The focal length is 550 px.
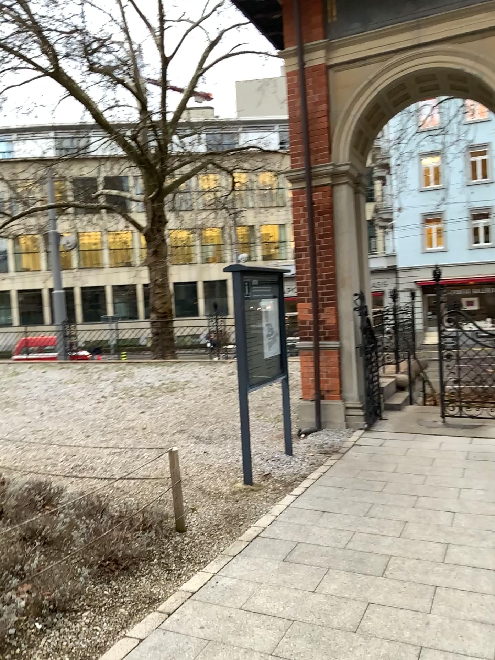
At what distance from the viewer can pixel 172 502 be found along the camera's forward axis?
3764 millimetres

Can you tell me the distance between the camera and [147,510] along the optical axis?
3.55 metres

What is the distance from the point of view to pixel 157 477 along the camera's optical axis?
4.77m

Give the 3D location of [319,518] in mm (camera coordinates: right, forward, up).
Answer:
(531, 3975, -1416)

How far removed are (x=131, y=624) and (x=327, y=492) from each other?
7.33 ft

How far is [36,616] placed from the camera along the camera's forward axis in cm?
276

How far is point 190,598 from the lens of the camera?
2900 mm

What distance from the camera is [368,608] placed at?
273 cm

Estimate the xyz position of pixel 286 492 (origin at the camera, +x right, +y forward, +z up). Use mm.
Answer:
(335, 4617, -1427)

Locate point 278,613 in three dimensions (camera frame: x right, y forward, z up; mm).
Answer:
(158, 2709, -1436)

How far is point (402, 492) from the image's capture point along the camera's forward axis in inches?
176

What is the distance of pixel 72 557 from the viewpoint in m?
3.09

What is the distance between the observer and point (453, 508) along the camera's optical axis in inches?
160

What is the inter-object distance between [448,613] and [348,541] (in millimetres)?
927
